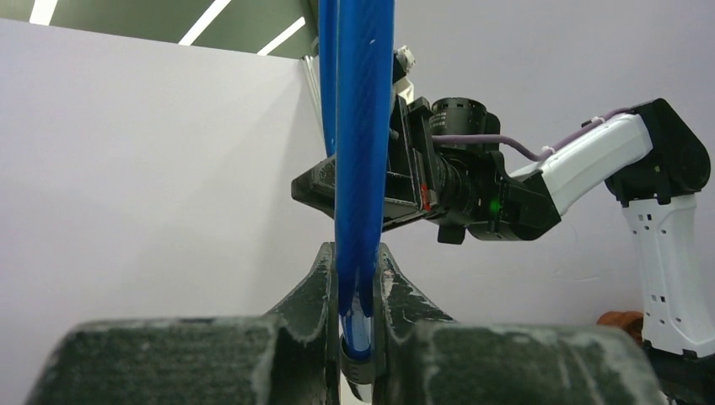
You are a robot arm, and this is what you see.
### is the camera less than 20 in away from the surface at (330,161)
Yes.

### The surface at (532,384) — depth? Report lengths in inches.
~1.2 in.

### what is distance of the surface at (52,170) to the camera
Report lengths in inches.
~25.7 in.

